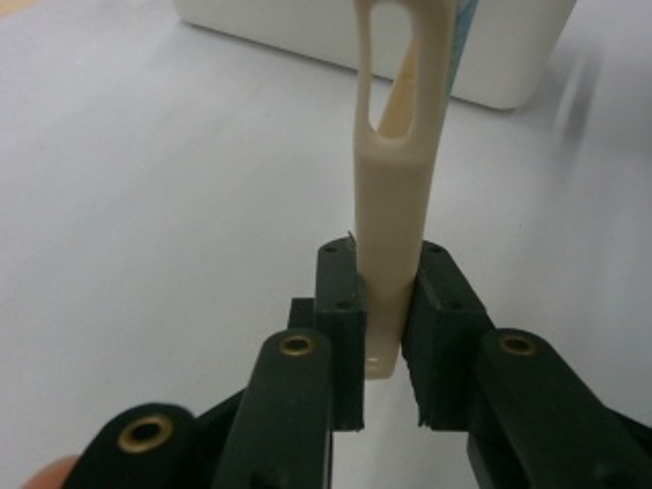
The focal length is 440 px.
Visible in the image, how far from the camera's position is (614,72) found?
0.31 metres

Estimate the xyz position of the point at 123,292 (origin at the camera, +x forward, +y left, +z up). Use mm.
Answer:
(202, 91, -22)

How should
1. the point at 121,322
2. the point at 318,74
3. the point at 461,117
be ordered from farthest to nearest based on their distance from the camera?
the point at 318,74, the point at 461,117, the point at 121,322

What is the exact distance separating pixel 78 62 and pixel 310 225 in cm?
22.4

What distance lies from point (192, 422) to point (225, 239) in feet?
0.54

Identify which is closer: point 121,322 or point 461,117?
point 121,322

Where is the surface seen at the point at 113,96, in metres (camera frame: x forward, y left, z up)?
(0.291, 0.138, 0.096)

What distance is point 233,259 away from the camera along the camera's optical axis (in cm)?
21.3

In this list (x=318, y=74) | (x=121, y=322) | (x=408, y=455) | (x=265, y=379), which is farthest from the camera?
(x=318, y=74)

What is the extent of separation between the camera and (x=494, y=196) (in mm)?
235

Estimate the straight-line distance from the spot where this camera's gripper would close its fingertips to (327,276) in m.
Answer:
0.03

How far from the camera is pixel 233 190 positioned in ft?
0.79

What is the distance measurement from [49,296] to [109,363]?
47mm

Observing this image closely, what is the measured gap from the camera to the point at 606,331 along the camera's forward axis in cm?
18.7

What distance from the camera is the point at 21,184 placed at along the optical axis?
24.3cm

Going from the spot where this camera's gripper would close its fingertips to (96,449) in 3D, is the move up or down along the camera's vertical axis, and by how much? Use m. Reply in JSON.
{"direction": "down", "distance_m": 0.018}

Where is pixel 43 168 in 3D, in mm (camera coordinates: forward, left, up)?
(251, 157, 43)

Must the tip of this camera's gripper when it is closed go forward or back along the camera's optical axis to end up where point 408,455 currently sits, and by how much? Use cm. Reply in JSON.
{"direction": "forward", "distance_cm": 4.7}

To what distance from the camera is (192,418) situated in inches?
2.43

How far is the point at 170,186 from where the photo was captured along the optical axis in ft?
0.79

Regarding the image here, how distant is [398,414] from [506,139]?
0.589ft

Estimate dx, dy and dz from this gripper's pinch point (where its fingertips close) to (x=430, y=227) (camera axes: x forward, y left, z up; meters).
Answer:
(0.110, -0.039, 0.016)

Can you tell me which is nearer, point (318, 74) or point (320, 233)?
point (320, 233)

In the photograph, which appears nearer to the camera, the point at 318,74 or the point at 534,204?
the point at 534,204

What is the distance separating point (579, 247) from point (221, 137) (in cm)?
20.6

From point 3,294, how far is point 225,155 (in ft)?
0.41

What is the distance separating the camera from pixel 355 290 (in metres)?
0.09
